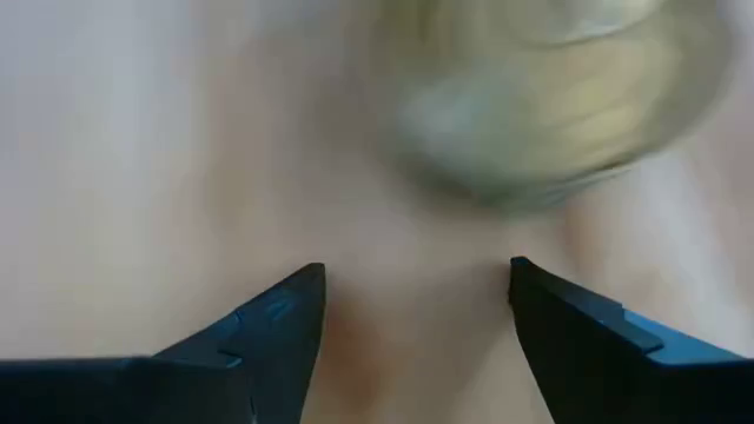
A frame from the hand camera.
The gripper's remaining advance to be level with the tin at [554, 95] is 2.5 cm.
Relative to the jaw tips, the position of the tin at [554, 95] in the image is higher.
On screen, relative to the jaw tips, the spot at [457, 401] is lower.
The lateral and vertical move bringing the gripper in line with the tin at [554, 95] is 4.1 cm to the right and 4.8 cm up.
